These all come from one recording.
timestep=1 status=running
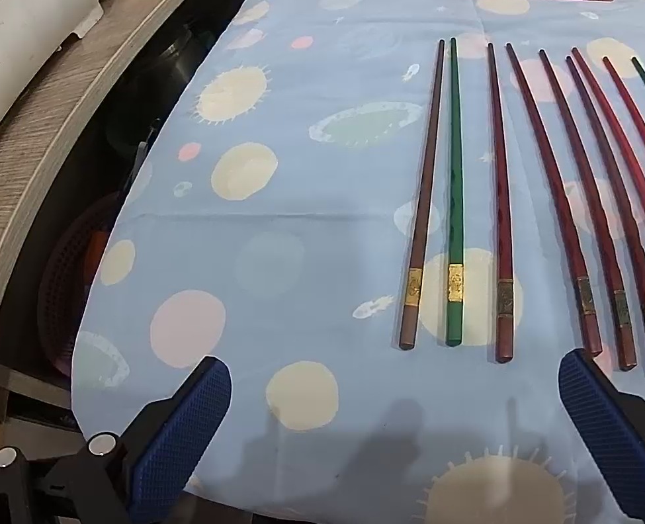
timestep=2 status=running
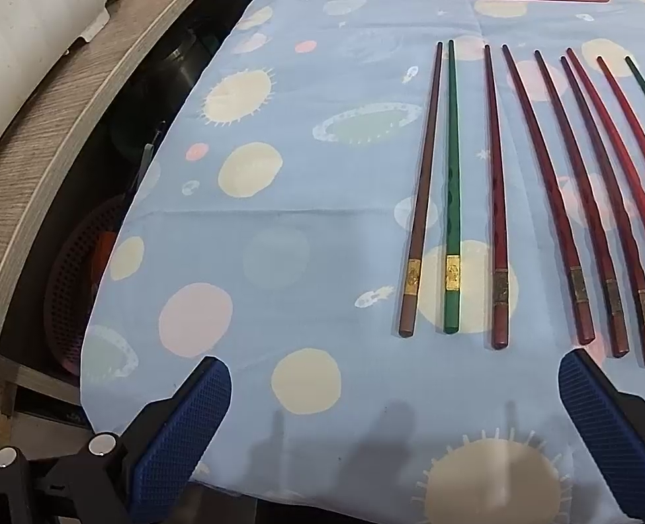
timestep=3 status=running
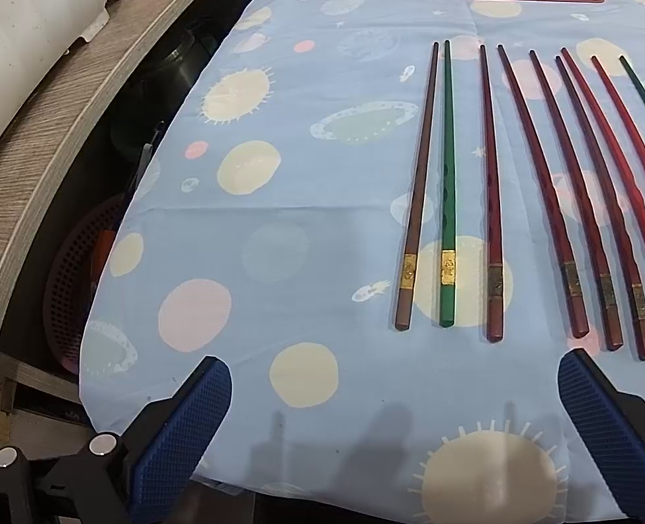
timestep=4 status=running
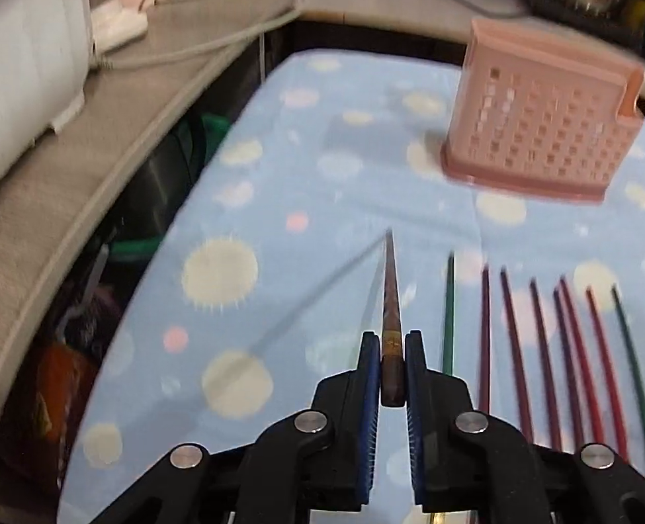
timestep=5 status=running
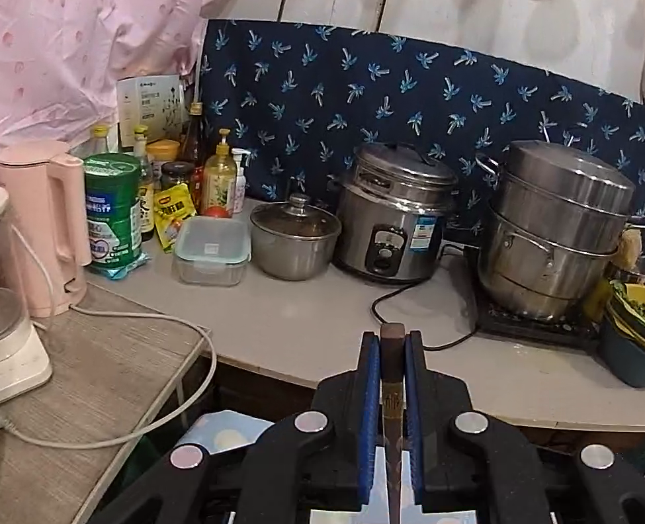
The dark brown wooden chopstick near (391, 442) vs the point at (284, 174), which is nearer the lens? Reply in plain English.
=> Going with the dark brown wooden chopstick near (391, 442).
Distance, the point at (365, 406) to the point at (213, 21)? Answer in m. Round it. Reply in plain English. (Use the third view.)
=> It comes to 0.67 m.
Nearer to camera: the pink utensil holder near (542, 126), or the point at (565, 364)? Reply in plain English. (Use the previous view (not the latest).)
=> It looks like the point at (565, 364) is nearer.
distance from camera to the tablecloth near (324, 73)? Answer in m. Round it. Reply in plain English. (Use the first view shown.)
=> That's 0.29 m.
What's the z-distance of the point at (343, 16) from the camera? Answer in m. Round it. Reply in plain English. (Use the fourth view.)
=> That's 0.57 m.
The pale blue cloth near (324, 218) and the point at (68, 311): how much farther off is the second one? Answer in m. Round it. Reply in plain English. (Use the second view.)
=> About 0.31 m further away.
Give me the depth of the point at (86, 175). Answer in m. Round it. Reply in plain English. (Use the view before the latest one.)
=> 0.29 m or so.
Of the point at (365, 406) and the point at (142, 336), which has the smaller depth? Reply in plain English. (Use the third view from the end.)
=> The point at (365, 406), by the look of it.
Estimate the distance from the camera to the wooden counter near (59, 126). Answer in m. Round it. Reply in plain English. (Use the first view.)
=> I'd estimate 0.25 m.
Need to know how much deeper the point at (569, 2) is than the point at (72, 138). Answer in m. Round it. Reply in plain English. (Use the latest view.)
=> 0.12 m.
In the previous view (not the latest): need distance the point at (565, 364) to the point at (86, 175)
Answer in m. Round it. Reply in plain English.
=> Somewhere around 0.40 m.
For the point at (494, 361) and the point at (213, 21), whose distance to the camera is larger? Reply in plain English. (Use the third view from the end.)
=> The point at (213, 21) is further away.
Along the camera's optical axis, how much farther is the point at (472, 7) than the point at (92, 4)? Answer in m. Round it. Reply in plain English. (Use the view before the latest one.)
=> Close to 0.21 m.
